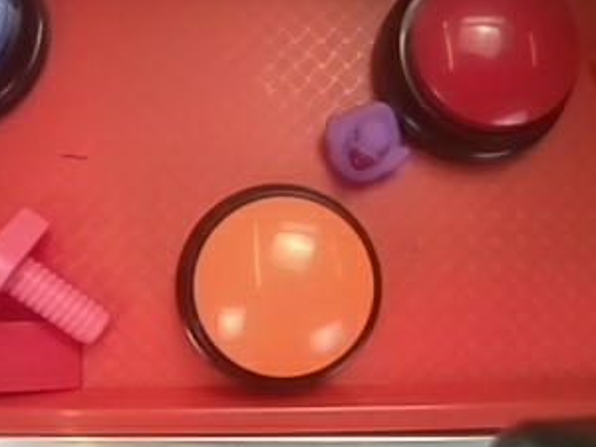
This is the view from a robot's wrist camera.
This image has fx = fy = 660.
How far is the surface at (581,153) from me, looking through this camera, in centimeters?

About 31.3 centimeters.

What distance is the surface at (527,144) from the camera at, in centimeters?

Close to 30.4 centimeters.

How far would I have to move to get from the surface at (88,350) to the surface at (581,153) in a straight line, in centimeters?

Looks like 24.1 centimeters.

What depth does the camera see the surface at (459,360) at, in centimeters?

Around 29.3 centimeters.

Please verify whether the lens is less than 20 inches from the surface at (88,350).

yes

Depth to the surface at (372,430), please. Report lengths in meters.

0.276 meters from the camera.

